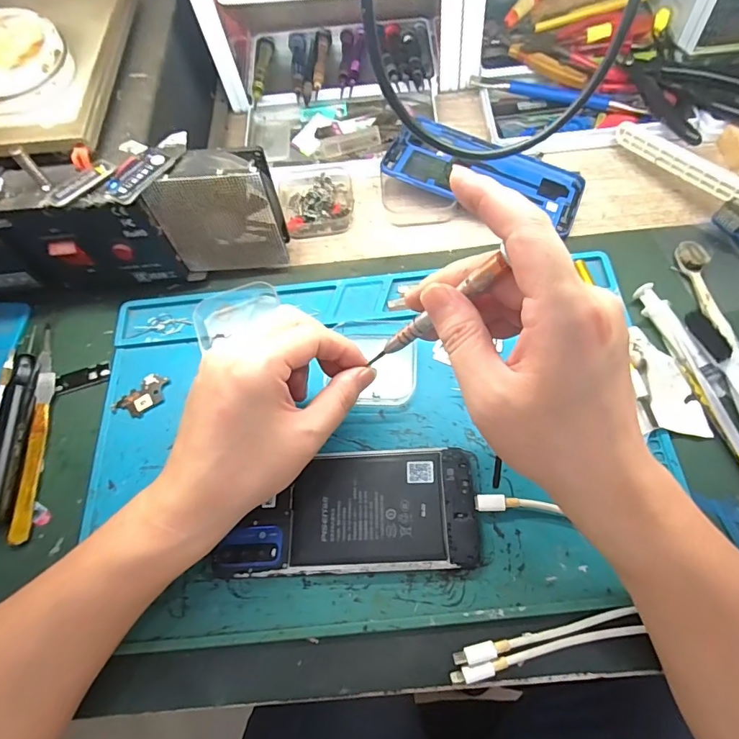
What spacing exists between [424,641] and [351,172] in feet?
1.217

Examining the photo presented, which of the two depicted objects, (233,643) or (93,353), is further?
(93,353)

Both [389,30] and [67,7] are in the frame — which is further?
[389,30]

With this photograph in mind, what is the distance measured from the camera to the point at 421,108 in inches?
18.26

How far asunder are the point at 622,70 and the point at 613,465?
16.32 inches

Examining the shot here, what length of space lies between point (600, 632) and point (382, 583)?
12.4 centimetres

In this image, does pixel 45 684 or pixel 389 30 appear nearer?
pixel 45 684

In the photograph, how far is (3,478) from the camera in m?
0.305

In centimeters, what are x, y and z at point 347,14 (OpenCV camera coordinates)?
(-1.9, -36.1, 50.9)

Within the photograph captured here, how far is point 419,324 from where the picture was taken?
23.7cm

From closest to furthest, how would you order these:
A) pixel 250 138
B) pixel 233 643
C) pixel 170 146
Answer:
pixel 233 643, pixel 170 146, pixel 250 138

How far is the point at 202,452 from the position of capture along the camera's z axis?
0.747 feet

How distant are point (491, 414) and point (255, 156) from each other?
240mm

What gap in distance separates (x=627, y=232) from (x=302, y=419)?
0.302 metres

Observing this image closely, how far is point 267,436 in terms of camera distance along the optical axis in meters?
0.230

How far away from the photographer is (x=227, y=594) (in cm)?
26.1

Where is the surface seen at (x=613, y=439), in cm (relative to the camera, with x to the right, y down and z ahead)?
(10.0, 2.9, 17.7)

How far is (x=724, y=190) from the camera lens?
0.337 meters

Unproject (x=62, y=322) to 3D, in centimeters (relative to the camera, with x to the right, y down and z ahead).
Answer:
(-24.1, -3.3, 37.9)

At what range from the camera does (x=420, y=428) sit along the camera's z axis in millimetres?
299

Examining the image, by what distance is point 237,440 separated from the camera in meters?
0.225

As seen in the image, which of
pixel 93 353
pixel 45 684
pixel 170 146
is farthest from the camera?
pixel 93 353

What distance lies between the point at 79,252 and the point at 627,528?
15.03 inches
